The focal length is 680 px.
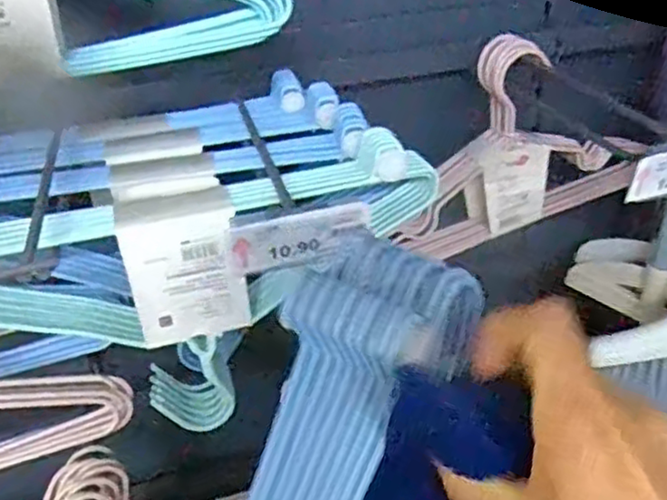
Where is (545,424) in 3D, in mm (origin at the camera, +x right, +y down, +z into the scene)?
(71, 58, 228)

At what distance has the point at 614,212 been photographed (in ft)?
3.000

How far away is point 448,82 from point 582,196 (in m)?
0.201

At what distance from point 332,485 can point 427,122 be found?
0.614m

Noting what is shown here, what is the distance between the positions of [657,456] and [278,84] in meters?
0.527

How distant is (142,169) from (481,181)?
0.354 metres

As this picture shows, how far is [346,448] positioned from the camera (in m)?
0.252

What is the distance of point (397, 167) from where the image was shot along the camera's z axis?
511 millimetres

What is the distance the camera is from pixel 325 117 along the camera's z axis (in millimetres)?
614

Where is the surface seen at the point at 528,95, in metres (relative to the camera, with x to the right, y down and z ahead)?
(0.235, -0.186, 0.824)

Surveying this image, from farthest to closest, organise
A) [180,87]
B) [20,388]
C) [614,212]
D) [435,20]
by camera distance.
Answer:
[614,212] → [435,20] → [180,87] → [20,388]

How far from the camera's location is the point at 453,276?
268 millimetres

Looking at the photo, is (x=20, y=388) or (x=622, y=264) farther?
(x=622, y=264)

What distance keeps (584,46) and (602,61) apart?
2.9 centimetres

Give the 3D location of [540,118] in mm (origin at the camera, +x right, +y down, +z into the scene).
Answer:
(253, -161, 834)

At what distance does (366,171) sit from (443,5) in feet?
1.132

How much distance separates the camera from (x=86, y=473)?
63.8cm

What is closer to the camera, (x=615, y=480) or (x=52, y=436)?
(x=615, y=480)

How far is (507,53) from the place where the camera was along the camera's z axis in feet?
2.234

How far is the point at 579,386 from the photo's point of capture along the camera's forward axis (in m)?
0.226

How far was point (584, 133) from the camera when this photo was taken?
83.6cm

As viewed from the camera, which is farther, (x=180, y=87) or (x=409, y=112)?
(x=409, y=112)

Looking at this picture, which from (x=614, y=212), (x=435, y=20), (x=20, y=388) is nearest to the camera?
(x=20, y=388)
